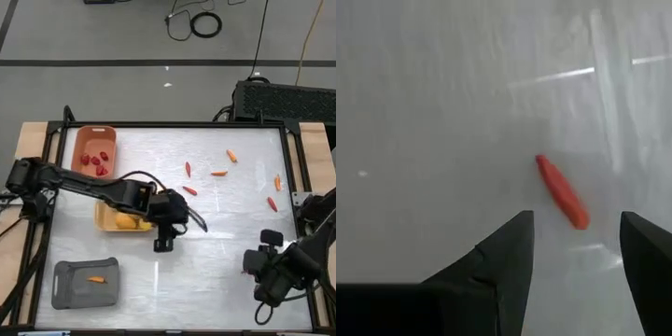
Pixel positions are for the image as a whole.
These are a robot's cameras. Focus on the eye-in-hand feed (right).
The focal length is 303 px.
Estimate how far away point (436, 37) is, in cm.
18.9
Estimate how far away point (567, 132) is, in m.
0.201
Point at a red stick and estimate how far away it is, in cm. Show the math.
Pixel: (561, 190)
Opposite edges: (536, 155), (586, 228)
Size in the image = √((586 − 536)² + (228 − 155)²) = 88 px
True size ≈ 5.8 cm
Distance = focal length × true size / size in the image = 303 × 5.8 / 88 = 20.0 cm
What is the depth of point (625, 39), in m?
0.198
